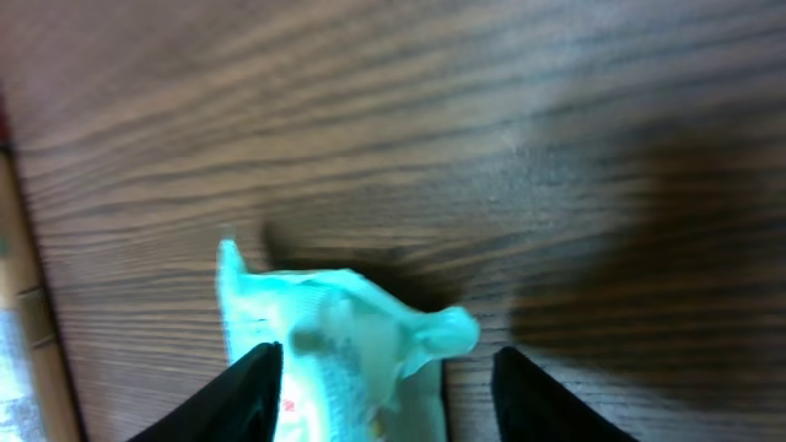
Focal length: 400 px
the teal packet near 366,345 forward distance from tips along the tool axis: 13 mm
